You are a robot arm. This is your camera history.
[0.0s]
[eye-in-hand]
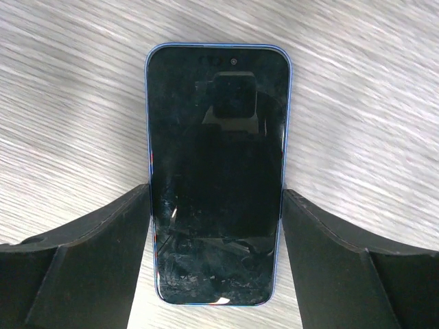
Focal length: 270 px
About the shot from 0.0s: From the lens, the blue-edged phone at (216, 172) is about 141 millimetres away.
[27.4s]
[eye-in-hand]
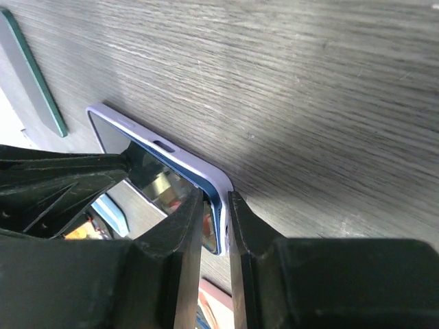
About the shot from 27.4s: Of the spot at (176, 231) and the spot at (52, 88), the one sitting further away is the spot at (52, 88).
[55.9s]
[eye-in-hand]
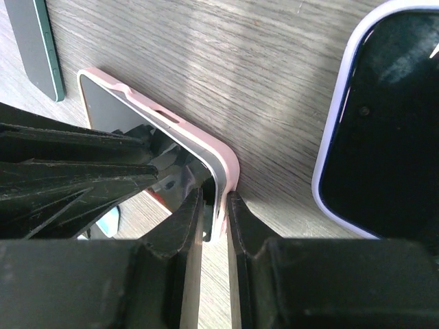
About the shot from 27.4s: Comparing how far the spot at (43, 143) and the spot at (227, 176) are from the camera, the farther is the spot at (43, 143).
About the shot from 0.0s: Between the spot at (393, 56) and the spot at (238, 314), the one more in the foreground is the spot at (393, 56).
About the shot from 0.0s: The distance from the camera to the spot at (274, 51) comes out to 129 millimetres.
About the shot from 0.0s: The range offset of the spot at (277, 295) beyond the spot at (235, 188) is 24 millimetres.
